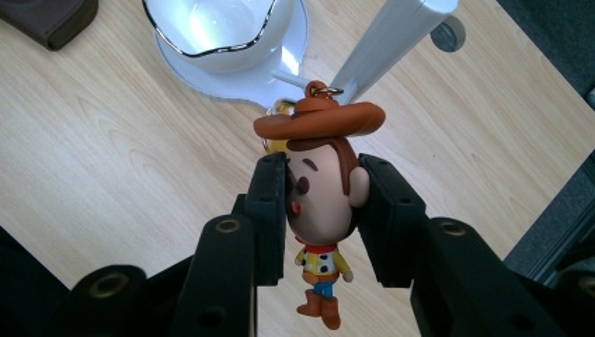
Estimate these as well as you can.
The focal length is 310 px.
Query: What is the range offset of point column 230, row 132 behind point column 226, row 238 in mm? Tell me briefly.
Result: 271 millimetres, approximately.
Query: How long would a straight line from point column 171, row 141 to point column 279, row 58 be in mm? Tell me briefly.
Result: Straight line: 149 millimetres.
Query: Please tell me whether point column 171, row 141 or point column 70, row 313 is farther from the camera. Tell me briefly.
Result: Farther: point column 171, row 141
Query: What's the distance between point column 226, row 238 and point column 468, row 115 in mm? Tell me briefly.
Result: Around 398 millimetres, point to point.
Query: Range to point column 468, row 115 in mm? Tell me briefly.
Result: Its depth is about 382 millimetres.
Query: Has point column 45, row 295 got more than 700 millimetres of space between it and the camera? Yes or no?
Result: No.
